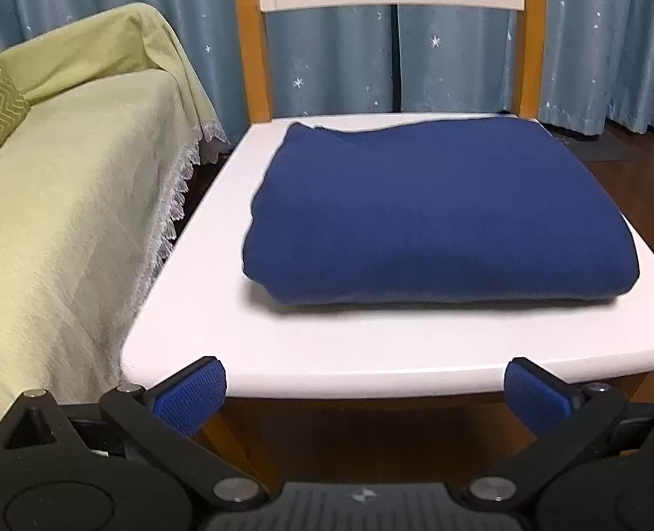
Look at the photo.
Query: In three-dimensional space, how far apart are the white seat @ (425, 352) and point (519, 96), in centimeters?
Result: 40.4 centimeters
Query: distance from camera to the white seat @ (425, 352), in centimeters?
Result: 24.1 centimeters
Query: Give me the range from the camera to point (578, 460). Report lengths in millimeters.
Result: 65 millimeters
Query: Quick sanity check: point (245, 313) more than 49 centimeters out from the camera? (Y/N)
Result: N
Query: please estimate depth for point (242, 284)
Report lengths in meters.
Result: 0.298 meters
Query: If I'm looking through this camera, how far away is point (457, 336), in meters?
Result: 0.247 meters
